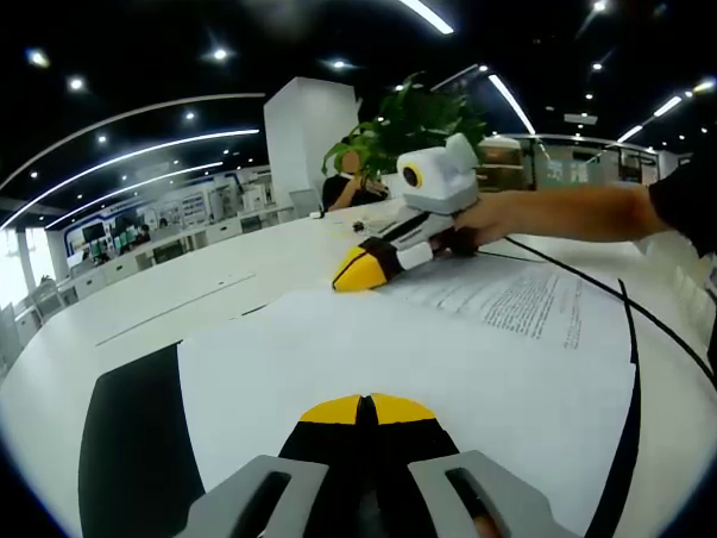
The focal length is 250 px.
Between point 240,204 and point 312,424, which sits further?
point 240,204

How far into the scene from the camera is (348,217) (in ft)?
2.943

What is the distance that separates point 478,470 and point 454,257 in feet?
0.967

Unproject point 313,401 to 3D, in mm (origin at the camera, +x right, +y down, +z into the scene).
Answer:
(-25, 73, 125)

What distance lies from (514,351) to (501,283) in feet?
0.348

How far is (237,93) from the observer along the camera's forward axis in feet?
9.248

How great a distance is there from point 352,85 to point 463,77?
9.392 feet

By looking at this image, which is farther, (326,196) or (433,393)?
(326,196)

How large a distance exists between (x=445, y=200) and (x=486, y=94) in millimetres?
4821

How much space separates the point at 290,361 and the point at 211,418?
6.9cm

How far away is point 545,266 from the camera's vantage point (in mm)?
247

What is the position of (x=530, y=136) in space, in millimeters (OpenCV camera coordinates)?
(3743, -2959, 4012)

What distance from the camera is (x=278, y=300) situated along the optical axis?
263mm

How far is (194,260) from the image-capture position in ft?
2.012

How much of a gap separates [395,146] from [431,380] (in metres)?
0.473

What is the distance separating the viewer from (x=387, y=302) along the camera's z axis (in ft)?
0.734

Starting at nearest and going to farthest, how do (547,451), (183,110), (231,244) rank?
(547,451) < (231,244) < (183,110)

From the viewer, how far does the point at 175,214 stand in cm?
433.9

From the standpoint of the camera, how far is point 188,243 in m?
2.888

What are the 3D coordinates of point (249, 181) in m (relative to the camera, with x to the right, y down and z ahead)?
(-2.456, -1.977, 5.068)

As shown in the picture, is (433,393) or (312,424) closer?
(312,424)

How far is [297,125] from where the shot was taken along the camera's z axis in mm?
2853

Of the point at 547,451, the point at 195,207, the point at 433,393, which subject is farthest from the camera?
the point at 195,207
